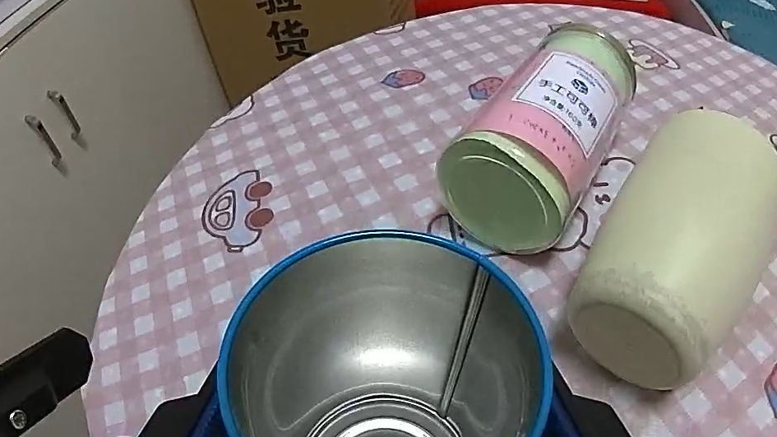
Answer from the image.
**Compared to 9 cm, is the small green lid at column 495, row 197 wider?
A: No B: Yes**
A: No

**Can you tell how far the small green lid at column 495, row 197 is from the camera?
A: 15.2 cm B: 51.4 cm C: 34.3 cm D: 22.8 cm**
D: 22.8 cm

